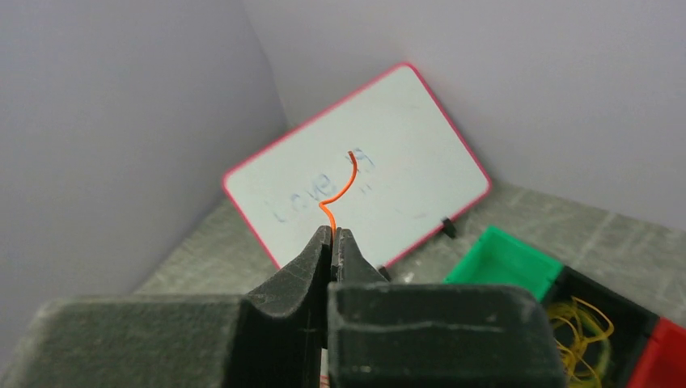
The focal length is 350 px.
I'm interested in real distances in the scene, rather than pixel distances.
The Euclidean distance from pixel [307, 266] to pixel [13, 210] measures 68.3 cm.
Measured from the camera, pixel [13, 210] is 54.6 cm away.
Of the two, pixel [311, 161] and pixel [307, 266], the farther is pixel [311, 161].
distance from pixel [440, 280] to pixel [624, 70] is roughly 41.7 cm
Pixel [495, 94] and pixel [624, 70] differ in depth, and the closer of them is pixel [624, 70].
The distance from the camera to pixel [440, 280] is 62.5 cm.
The camera sees pixel [603, 322] at a depth of 50.5 cm.
The distance of pixel [311, 161] from pixel [495, 94] is about 34.3 cm.
